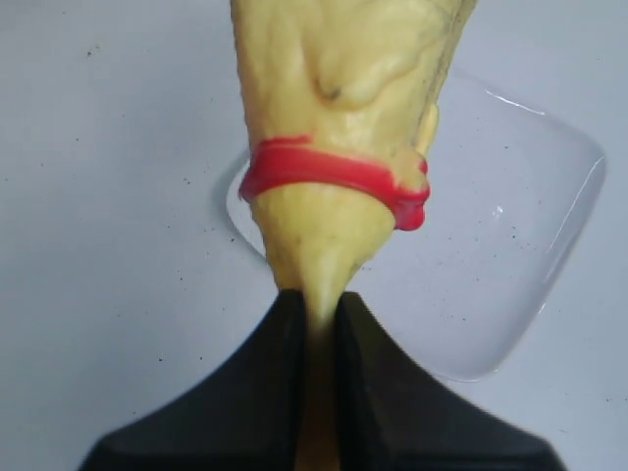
Q: Does the point at [148, 43] appear closer to the camera than the plate near [510, 246] in this picture?
A: no
Q: From the camera, how far is the point at [428, 336]? Give it in millimetres. Digits only.
A: 343
Q: the depth at the point at [583, 73]? Give it in millimetres. Digits only.
A: 430
Q: the point at [287, 84] further than 80 mm from cam
A: yes
Q: Estimate the distance between the camera and the point at [237, 204]. Give it in millimetres. Digits only.
A: 383
Q: What is the direct line distance between the point at [237, 204] and the point at [428, 336]? Give it in millimetres. Digits only.
A: 174
Q: The point at [169, 374] closer than 800 mm to the lens?
A: yes
Q: I'd like the distance from the camera to the point at [124, 287]. Give it in millimetres. Digits only.
A: 359
